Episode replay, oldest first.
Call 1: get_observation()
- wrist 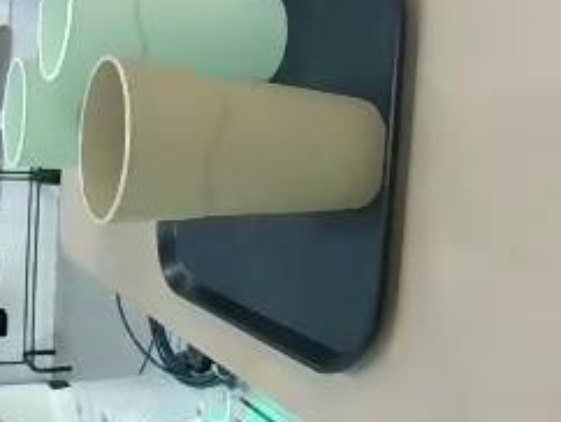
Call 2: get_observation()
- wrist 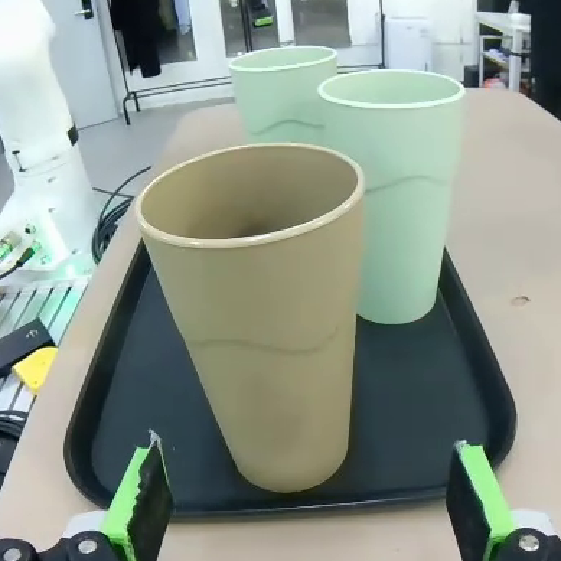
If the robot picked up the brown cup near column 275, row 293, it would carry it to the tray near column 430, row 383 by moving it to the right in the frame.
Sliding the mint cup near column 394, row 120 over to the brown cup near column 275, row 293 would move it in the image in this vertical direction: down.
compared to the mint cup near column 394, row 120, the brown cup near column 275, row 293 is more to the left in this shot.
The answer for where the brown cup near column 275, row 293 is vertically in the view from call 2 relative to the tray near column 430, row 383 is up.
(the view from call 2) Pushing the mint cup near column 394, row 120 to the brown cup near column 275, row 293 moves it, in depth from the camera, closer
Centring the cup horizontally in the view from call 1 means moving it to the right.
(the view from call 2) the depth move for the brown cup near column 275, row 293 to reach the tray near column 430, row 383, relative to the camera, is farther
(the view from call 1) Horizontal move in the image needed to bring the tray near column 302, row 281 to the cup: left.
